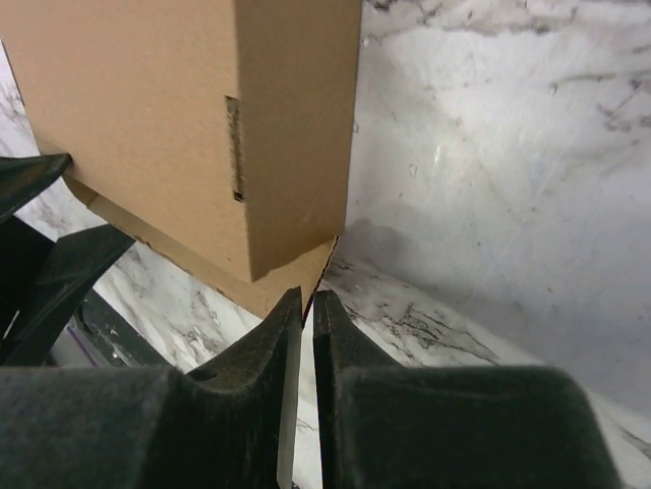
sideways move to the plain brown cardboard box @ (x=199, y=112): 1.2 inches left.
TCP advance needed to reach the plain brown cardboard box: 1.0 inches.
